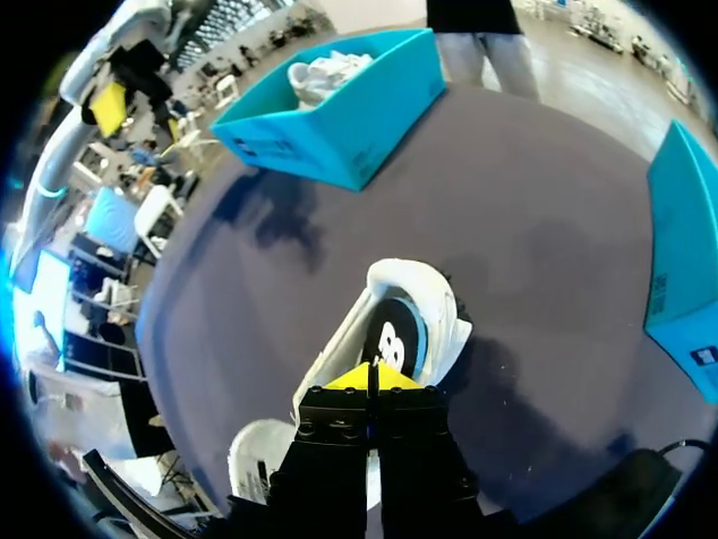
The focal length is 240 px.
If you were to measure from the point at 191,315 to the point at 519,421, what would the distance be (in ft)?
1.750

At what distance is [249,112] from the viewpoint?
16.63 inches

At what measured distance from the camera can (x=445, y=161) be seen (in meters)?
0.281

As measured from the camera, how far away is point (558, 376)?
151mm

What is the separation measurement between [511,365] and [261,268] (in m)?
0.341

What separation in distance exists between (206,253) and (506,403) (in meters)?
0.545

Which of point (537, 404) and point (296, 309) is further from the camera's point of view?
point (296, 309)

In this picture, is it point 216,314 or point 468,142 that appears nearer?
point 468,142

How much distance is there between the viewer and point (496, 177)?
0.806 ft

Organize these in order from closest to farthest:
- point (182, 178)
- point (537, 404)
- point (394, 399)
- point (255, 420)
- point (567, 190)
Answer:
point (394, 399) < point (537, 404) < point (567, 190) < point (255, 420) < point (182, 178)

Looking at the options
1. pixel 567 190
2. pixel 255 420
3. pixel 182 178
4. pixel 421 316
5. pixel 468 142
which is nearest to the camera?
pixel 421 316

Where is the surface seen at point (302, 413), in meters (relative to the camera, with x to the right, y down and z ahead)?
(-0.021, 0.050, 0.071)

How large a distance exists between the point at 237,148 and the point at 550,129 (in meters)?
0.582

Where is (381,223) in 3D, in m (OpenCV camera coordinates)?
(0.026, -0.055, 0.282)

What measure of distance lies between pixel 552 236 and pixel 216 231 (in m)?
0.562

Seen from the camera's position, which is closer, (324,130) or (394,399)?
(394,399)

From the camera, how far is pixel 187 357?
34.9 centimetres

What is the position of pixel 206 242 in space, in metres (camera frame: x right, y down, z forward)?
(-0.329, -0.059, 0.437)

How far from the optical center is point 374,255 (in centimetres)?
27.1

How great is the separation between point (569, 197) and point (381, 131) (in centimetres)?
26.0

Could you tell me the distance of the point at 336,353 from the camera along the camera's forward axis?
0.157 meters

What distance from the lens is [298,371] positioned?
256mm

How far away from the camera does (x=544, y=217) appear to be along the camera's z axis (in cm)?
20.7
